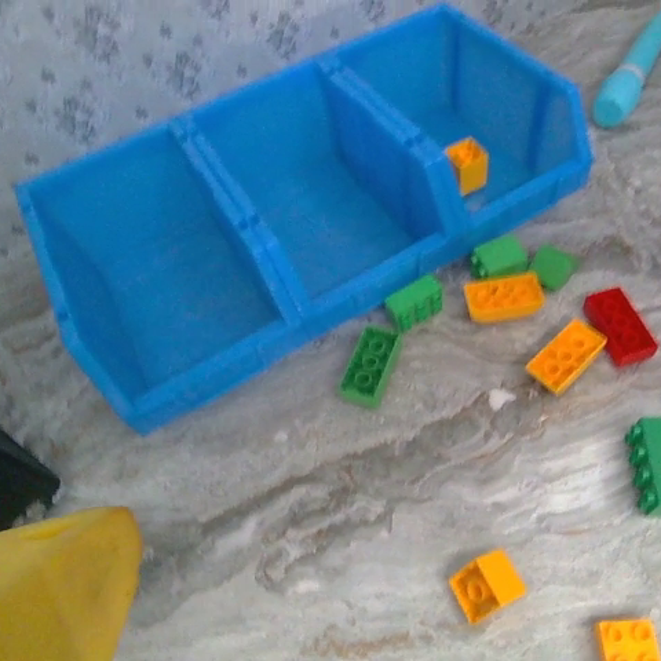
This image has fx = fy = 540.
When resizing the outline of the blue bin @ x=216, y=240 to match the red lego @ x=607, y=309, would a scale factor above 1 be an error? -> yes
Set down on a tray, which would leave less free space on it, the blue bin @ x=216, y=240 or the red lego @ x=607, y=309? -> the blue bin
